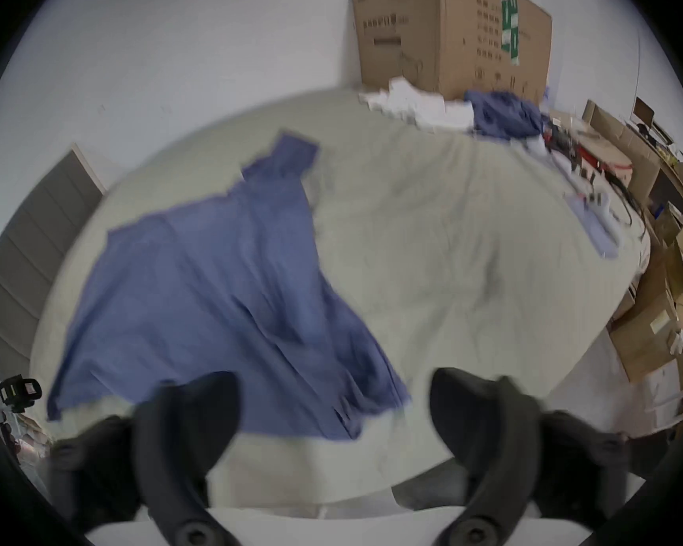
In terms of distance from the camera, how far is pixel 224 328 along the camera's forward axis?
21.1 cm

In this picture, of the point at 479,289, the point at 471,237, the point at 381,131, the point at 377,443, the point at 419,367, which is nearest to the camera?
the point at 377,443

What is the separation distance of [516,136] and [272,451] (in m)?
0.77

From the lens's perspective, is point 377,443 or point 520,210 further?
point 520,210

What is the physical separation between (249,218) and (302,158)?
0.547 ft

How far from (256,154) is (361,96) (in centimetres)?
46.0

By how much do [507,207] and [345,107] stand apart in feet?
1.74

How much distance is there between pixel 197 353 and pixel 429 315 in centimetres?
24.0

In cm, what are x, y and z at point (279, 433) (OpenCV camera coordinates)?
(-5.2, 13.9, 15.8)

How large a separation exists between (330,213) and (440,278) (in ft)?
0.51

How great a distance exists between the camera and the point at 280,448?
0.15 metres

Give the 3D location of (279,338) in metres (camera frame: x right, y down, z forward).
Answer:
(-0.057, 0.060, 0.196)

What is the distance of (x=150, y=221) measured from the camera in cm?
32.7

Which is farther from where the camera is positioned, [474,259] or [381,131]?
[381,131]

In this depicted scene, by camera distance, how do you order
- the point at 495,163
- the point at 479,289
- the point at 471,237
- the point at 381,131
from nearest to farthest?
the point at 479,289
the point at 471,237
the point at 495,163
the point at 381,131

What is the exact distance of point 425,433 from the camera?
5.64 inches

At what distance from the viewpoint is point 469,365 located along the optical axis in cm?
16.8

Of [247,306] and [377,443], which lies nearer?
[377,443]

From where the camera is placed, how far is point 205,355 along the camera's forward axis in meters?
0.20

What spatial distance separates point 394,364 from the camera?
0.586ft

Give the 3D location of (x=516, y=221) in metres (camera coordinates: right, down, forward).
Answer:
(0.245, -0.071, 0.249)

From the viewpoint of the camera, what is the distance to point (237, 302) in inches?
8.78

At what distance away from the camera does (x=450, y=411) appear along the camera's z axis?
0.252 ft
